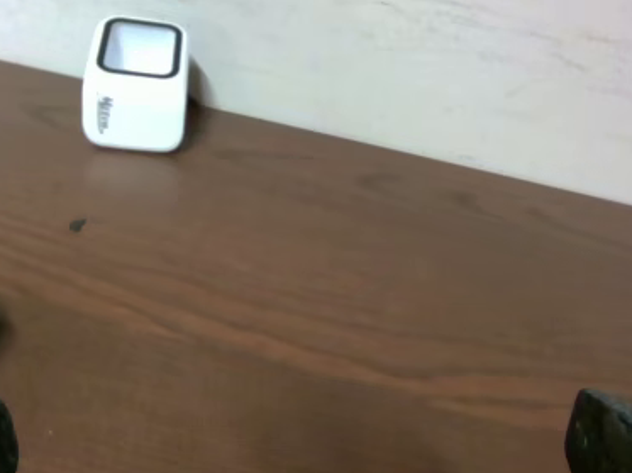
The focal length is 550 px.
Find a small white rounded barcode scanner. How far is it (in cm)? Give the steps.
Position in the image: (138, 60)
Endpoints: (83, 79), (187, 88)
Size in pixels = √((187 - 83)² + (88 - 79)²) = 104 px
True size ≈ 8.7 cm
Depth = focal length × true size / size in pixels = 550 × 8.7 / 104 = 46.0 cm
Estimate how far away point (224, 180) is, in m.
0.474
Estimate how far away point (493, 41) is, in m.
0.510
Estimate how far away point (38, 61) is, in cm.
61.6
